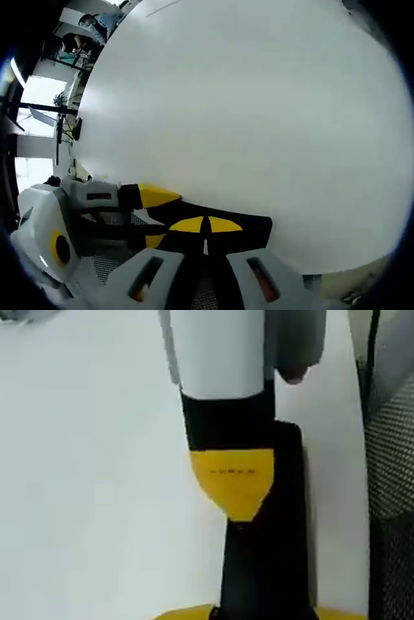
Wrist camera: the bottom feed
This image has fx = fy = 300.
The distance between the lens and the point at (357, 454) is 6 in.
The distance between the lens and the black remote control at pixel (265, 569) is 4 in.
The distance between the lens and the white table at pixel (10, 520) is 7 in.
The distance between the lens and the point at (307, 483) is 6 in.
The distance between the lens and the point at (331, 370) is 8 in.
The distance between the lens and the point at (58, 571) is 6 in.
